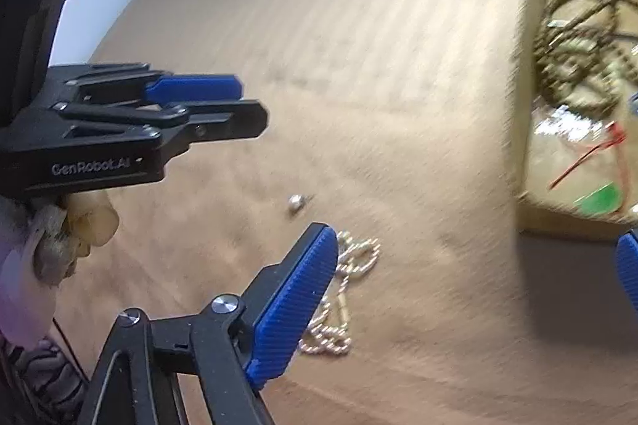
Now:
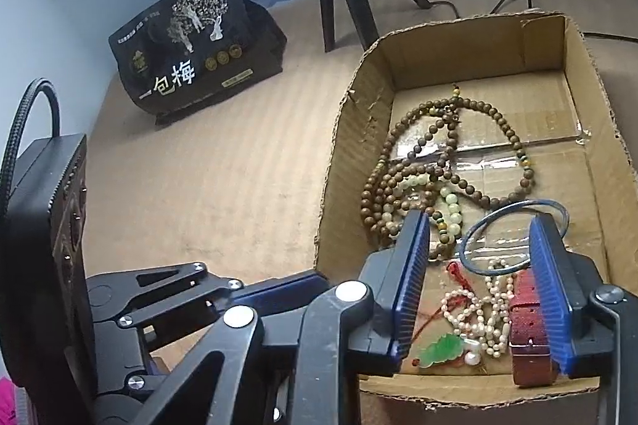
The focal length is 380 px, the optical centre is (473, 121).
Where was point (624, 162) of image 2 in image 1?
out of view
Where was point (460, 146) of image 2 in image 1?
[618, 30]
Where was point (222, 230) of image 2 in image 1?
[331, 61]
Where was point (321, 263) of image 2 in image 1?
[516, 79]
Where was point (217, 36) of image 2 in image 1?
out of view
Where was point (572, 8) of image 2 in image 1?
out of view
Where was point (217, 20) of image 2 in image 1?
out of view
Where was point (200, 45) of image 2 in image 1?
out of view
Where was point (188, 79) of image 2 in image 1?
out of view
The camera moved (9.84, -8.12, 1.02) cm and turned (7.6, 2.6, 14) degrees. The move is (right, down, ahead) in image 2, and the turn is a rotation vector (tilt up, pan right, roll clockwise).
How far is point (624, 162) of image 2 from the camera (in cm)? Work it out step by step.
Same point in image 1: out of view, so can't triangulate
Depth ≈ 20.3 cm
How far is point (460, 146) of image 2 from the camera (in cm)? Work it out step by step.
Same point in image 1: (618, 30)
Lens distortion: too large to triangulate
Depth ≈ 29.5 cm
